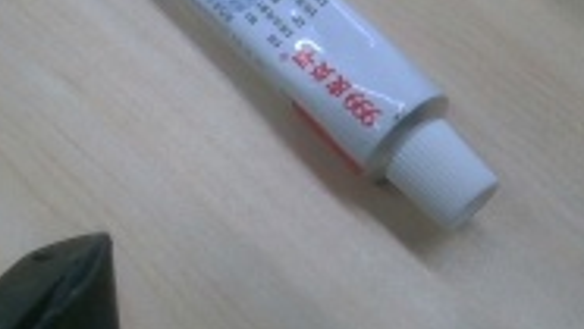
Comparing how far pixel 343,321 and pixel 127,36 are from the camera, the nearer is pixel 343,321.
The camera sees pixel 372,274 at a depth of 13.0 cm.
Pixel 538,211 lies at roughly 13.5 cm from the camera.
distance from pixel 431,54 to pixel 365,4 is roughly 1.9 cm
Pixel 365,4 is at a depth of 15.5 cm.
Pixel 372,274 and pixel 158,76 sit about 6.2 cm from each other.
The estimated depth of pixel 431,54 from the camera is 15.0 cm.
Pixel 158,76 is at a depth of 14.8 cm.
